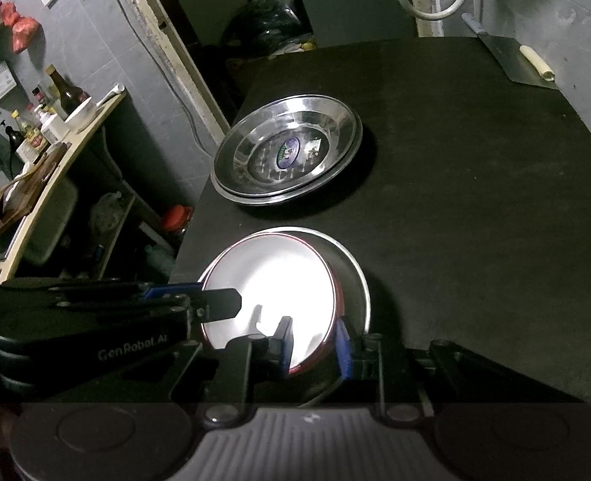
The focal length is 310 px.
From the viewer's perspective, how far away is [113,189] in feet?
3.518

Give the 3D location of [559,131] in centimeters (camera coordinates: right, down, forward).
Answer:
(29.2, -12.6, 23.7)

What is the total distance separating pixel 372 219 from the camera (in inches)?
10.03

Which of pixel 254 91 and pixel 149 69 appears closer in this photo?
pixel 254 91

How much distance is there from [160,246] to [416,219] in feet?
4.053

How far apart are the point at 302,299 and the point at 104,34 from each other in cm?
101.5

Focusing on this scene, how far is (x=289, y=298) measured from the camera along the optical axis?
0.173 metres

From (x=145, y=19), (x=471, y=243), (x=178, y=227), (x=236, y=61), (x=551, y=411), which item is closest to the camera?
(x=551, y=411)

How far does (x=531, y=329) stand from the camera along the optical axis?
0.530 feet

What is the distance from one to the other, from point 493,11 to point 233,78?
4.974 feet

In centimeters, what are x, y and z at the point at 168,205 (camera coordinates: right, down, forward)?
(-57.2, -15.9, 130.6)

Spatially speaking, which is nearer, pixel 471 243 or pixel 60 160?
pixel 471 243

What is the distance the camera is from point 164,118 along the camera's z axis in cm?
93.7

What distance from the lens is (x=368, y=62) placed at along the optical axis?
40.9 centimetres

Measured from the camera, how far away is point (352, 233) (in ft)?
0.830

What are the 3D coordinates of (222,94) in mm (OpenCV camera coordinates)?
(-268, -521, 1004)

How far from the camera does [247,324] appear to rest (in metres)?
0.177

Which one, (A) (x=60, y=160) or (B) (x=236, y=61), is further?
(B) (x=236, y=61)

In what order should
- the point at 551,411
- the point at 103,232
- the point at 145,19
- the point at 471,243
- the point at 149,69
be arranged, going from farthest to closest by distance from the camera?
the point at 103,232
the point at 149,69
the point at 145,19
the point at 471,243
the point at 551,411

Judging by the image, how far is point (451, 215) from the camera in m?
0.231

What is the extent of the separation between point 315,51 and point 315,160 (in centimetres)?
31.5

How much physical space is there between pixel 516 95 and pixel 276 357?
16.03 inches

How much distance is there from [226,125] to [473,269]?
99.8 centimetres
